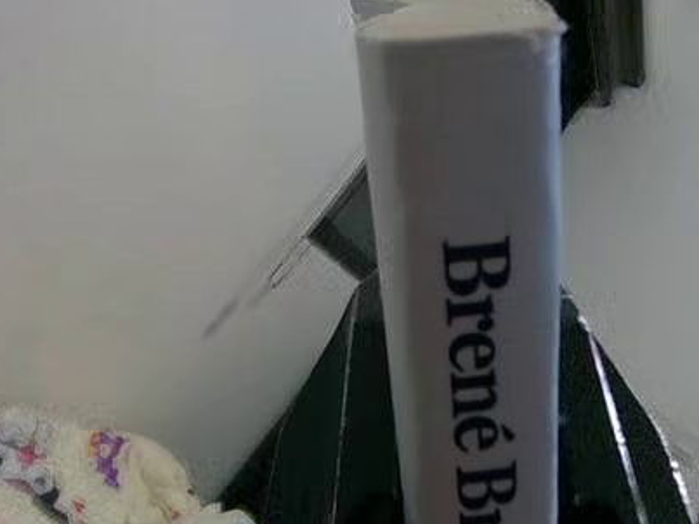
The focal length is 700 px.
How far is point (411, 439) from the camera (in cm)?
6.4
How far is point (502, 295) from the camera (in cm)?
6.1
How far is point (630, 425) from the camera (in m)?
0.07
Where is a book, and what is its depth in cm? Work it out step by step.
Position in the image: (457, 56)
Edges: (384, 302), (557, 302)
Size in the image = 557 - 384 = 173 px
True size ~ 1.5 cm
Distance = focal length * true size / size in the image = 700 * 1.5 / 173 = 6.1 cm
